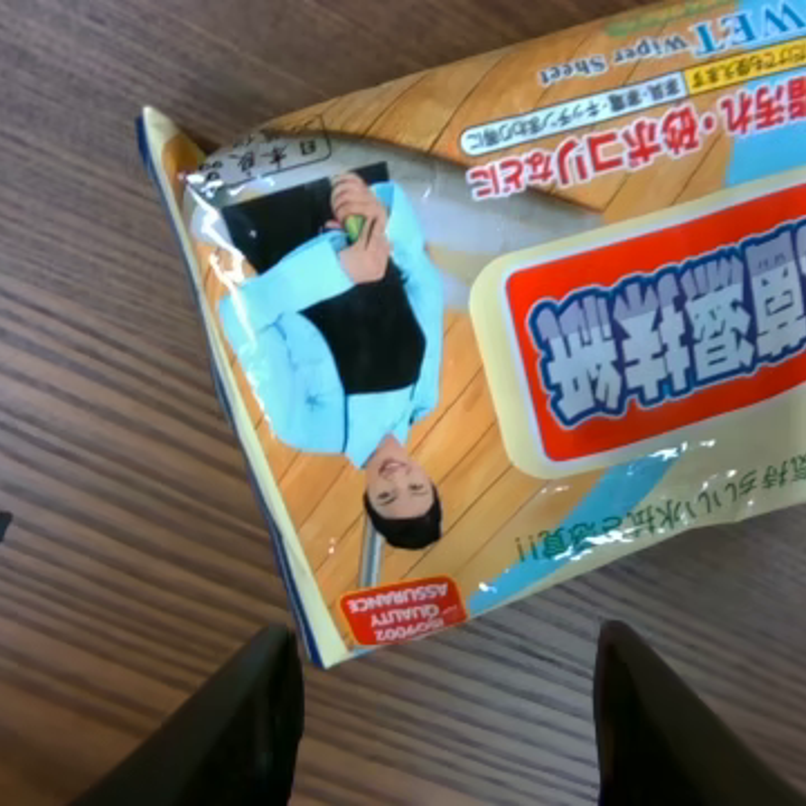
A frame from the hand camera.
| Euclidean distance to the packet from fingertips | 10 cm. |
